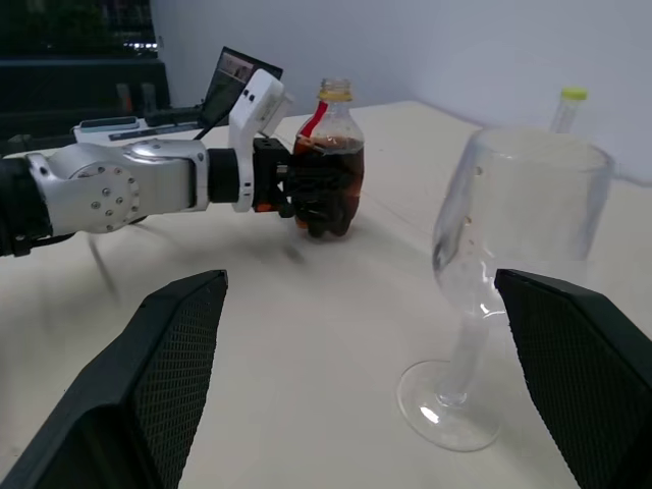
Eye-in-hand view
farther one between point <336, 168> and point <52, 418>:
point <336, 168>
est. distance point <352, 125> to point <52, 418>:
0.363 m
point <56, 364> camera range:
0.282 m
spatial distance point <357, 292> to point <246, 230>:
0.144 m
point <357, 292> camera distance:
0.357 m
depth at point <370, 428>:
0.248 m
